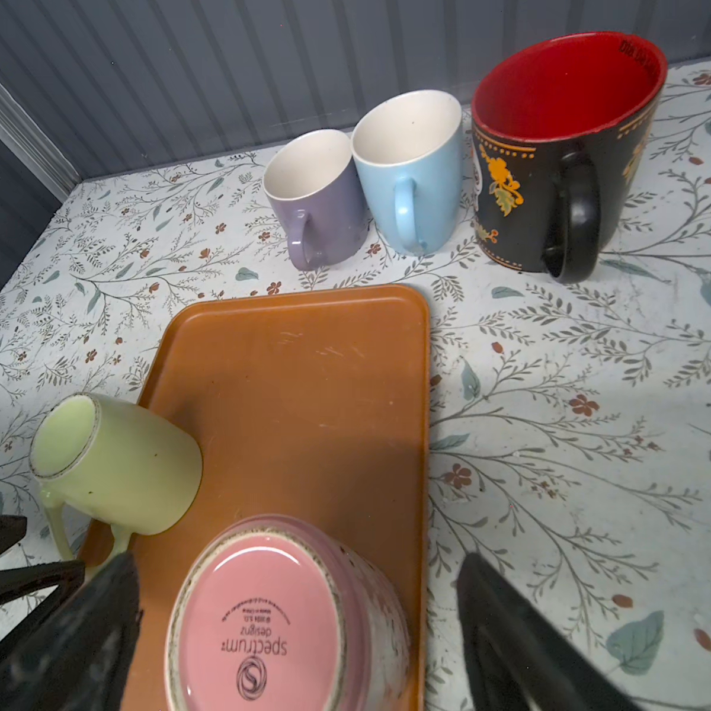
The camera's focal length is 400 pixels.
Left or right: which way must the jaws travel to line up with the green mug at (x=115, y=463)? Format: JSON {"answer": "left"}
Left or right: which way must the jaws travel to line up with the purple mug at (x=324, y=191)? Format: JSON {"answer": "right"}
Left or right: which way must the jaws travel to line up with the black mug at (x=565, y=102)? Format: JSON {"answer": "right"}
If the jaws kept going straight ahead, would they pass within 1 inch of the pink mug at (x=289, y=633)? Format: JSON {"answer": false}
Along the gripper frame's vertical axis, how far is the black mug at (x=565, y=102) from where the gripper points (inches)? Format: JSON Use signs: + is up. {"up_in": 4.2}
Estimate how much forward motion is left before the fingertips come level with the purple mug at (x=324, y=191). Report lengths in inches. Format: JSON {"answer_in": 11.3}
